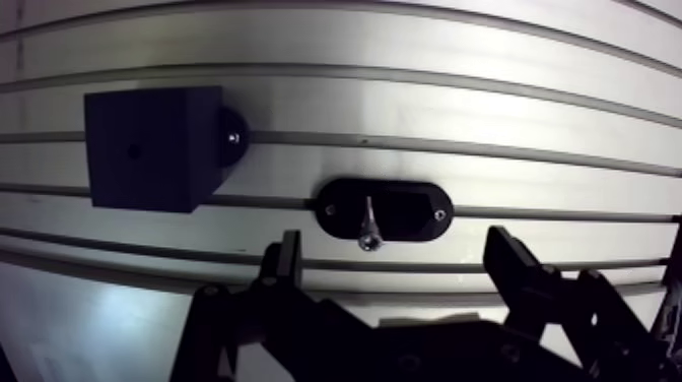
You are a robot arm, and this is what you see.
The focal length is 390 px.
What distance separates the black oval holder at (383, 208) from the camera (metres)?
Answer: About 0.282m
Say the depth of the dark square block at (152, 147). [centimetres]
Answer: About 21.3cm
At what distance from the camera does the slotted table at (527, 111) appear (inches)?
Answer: About 10.6in
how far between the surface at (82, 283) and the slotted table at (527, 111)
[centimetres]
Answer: About 41.8cm
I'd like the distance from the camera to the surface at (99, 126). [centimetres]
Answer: About 21.0cm
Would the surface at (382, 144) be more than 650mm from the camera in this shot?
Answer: No
